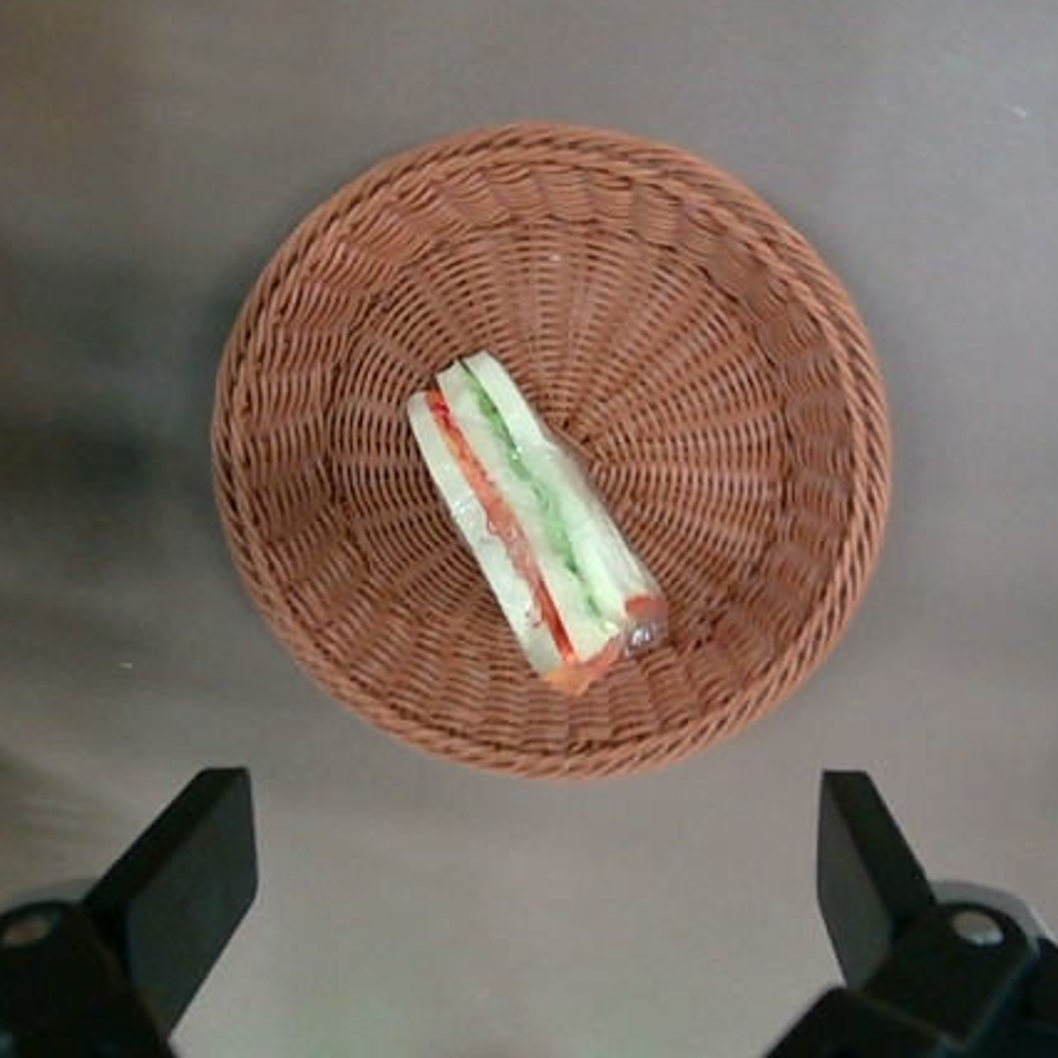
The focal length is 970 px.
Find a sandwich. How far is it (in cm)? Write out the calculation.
Location: (577, 597)
Opposite edges: (475, 556), (587, 481)
Size in pixels = √((587 - 475)² + (556 - 481)²) = 135 px
Physical size ≈ 5.5 cm
Depth = focal length × physical size / size in pixels = 970 × 5.5 / 135 = 39.5 cm
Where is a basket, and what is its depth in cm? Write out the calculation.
Location: (671, 326)
Opposite edges: (214, 450), (887, 450)
Size in pixels = 887 - 214 = 673 px
Physical size ≈ 28.9 cm
Depth = focal length × physical size / size in pixels = 970 × 28.9 / 673 = 41.7 cm
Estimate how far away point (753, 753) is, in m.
0.51
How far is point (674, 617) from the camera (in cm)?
47.7
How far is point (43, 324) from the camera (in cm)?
45.9
